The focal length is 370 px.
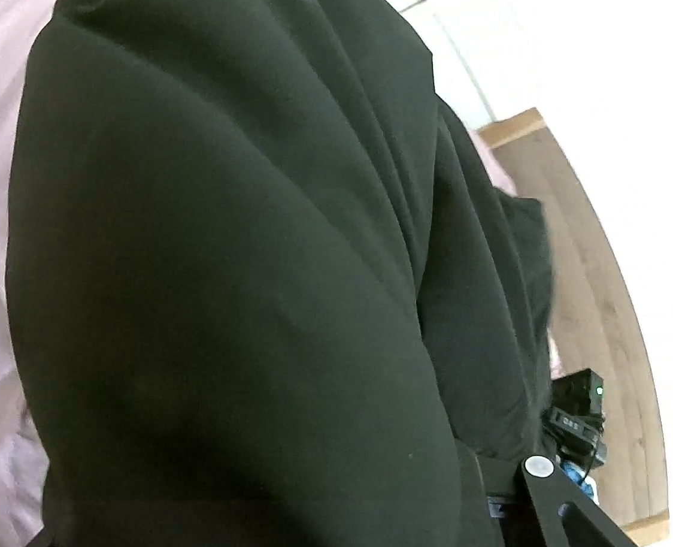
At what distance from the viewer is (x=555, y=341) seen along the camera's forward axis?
44.68 inches

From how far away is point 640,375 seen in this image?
36.82 inches

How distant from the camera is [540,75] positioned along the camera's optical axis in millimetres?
1237

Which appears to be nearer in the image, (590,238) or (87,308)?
(87,308)

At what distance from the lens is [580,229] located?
1175 millimetres

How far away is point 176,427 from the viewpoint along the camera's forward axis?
0.079 metres

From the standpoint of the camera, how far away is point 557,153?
4.240ft

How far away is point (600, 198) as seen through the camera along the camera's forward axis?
3.841ft

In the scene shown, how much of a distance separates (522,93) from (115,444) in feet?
5.762

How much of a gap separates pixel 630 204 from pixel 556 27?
0.740m

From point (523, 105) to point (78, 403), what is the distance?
1.808m

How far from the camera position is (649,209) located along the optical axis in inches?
40.61

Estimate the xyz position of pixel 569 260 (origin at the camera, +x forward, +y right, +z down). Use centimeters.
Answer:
(117.3, 86.1, -4.5)

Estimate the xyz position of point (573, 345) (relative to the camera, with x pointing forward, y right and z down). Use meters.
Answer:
(1.097, 0.835, 0.254)

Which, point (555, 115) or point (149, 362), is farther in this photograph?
point (555, 115)

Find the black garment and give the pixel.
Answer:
(219, 223)

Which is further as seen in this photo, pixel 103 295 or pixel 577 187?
pixel 577 187

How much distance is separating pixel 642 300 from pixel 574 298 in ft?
0.950
